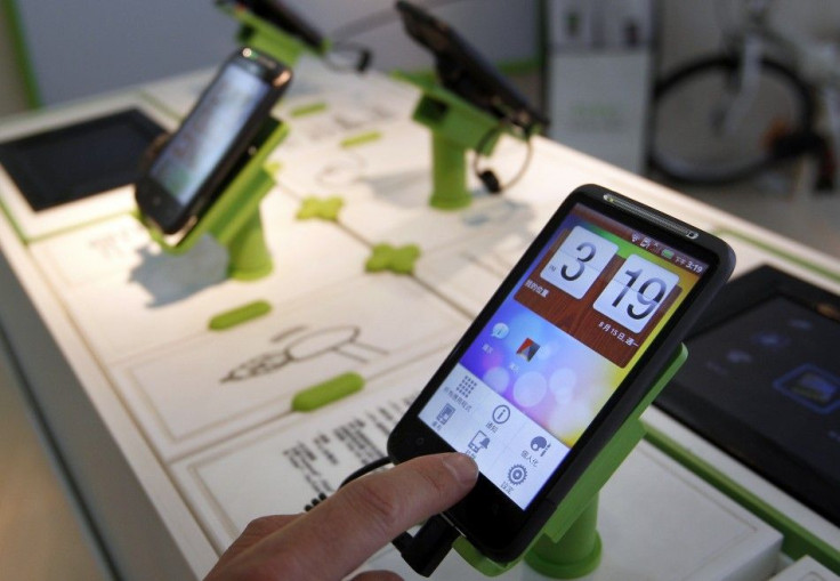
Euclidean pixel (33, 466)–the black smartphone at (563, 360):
31.3 centimeters
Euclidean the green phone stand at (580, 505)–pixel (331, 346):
18.7 centimeters
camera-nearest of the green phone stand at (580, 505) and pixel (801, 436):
the green phone stand at (580, 505)
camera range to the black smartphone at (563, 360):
44.6 centimeters
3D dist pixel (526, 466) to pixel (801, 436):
13.5 centimeters
